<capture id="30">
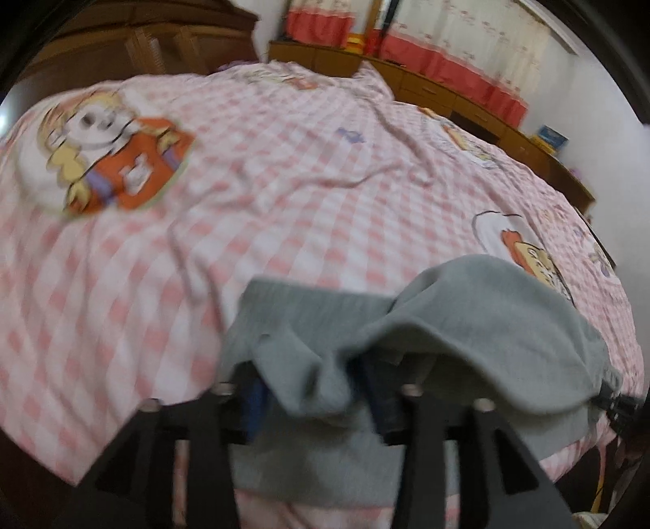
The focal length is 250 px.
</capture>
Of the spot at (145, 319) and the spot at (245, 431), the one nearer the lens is the spot at (245, 431).
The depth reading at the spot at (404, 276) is 0.212 metres.
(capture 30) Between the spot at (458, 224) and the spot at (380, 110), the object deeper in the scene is the spot at (380, 110).
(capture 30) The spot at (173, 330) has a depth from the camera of 0.141 metres.
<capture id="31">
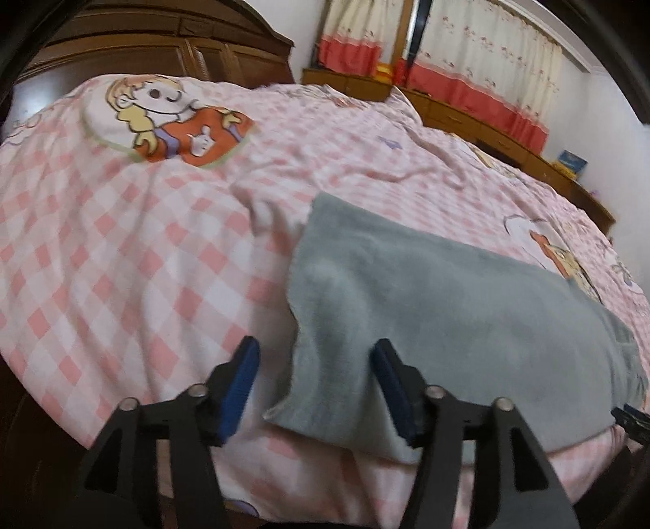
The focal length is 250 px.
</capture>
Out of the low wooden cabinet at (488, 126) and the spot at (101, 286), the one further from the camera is the low wooden cabinet at (488, 126).
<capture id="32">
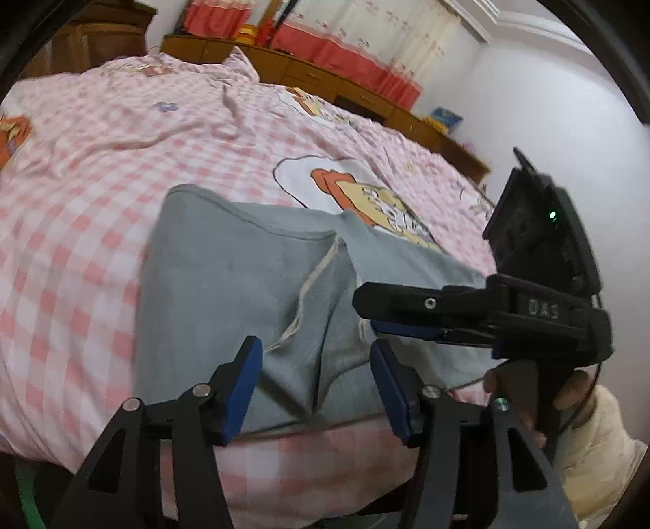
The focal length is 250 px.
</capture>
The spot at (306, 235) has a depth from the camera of 0.207 metres.
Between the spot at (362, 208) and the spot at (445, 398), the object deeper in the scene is the spot at (362, 208).
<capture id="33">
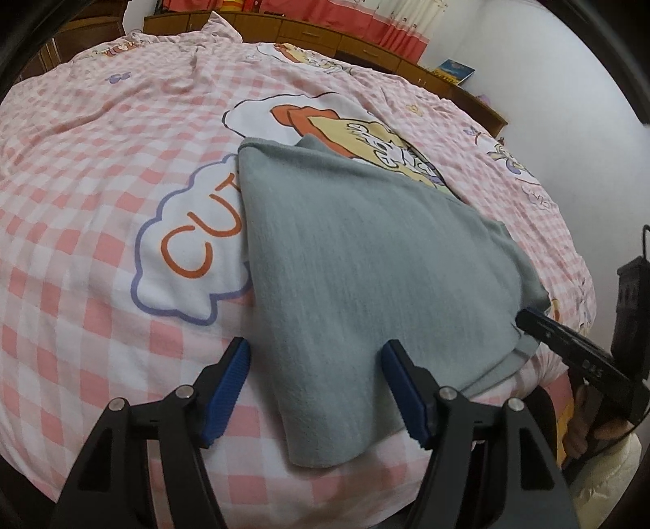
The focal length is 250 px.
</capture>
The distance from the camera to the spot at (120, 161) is 0.132 metres.
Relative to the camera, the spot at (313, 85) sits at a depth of 0.328 metres.
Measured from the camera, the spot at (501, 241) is 0.213 metres away.
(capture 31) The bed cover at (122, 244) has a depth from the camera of 0.134 metres.
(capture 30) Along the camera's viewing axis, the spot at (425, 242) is 0.274 metres out.
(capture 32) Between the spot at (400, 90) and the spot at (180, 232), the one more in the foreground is the spot at (180, 232).
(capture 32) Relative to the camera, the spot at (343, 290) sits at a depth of 0.174 metres.
